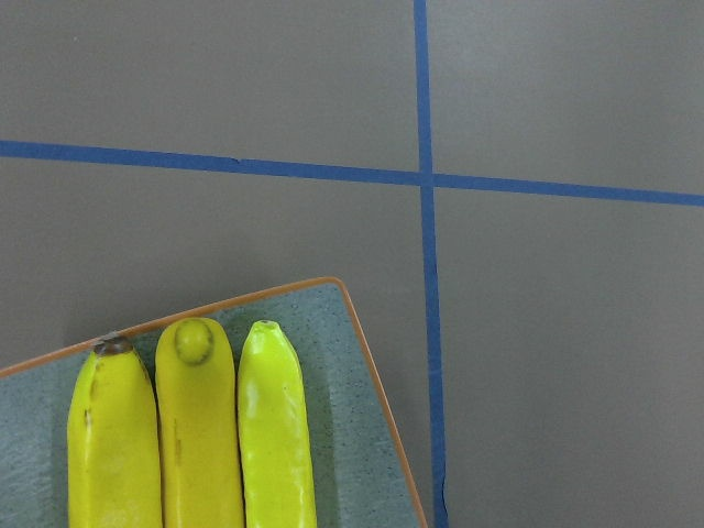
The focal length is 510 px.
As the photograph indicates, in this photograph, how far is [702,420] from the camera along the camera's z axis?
1.331ft

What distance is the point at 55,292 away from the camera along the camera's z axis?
0.297 m

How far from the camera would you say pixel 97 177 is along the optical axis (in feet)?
1.025

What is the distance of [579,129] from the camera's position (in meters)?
0.415

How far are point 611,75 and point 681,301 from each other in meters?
0.198

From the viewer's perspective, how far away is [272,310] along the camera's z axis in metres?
0.273

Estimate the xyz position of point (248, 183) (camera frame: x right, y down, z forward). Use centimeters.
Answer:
(-6.9, -5.5, 33.7)

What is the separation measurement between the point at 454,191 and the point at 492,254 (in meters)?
0.054

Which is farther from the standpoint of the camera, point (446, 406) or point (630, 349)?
point (630, 349)

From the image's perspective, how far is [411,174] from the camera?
369 millimetres

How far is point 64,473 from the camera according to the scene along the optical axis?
250mm

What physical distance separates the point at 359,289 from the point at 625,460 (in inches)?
9.49

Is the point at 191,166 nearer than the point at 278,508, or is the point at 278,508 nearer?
the point at 278,508

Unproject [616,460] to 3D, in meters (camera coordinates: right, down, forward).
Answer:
(0.197, 0.145, 0.380)

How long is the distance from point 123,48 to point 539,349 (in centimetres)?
35.2

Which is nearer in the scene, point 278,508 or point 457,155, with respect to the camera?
point 278,508

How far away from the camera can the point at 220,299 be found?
1.058ft
